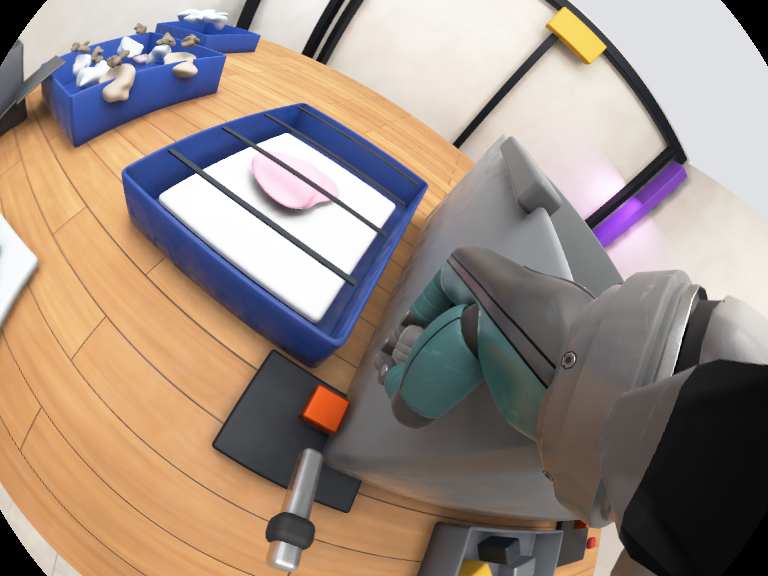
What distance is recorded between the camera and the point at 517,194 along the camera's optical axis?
0.799ft

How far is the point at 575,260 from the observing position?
738mm

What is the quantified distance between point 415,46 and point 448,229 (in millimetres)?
1939

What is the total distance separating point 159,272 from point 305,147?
50.6 cm

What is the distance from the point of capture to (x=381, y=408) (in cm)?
26.9

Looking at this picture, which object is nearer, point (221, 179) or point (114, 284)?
point (114, 284)

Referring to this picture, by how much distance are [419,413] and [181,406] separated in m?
0.365

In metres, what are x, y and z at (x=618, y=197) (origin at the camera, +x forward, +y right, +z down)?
(1.523, 1.945, -0.751)

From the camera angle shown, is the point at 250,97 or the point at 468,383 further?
the point at 250,97

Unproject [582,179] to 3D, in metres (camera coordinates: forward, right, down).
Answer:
(1.642, 1.627, -0.889)

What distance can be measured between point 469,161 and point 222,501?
2.029m

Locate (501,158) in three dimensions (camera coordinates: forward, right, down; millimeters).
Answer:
(457, 235, -259)

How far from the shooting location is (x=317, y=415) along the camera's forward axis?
1.046 ft

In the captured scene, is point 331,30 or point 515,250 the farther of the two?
point 331,30

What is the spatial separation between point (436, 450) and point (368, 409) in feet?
0.509

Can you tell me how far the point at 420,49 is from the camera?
56.17 inches

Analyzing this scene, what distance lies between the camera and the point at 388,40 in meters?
1.430

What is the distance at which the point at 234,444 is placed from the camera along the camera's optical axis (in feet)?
0.897

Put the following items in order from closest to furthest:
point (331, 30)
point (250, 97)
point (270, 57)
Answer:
point (250, 97), point (270, 57), point (331, 30)

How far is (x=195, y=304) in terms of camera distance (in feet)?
1.178

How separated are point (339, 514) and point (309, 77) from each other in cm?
182.9

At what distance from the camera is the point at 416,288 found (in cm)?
44.3

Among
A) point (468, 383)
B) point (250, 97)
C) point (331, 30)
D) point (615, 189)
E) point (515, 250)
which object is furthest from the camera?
point (615, 189)
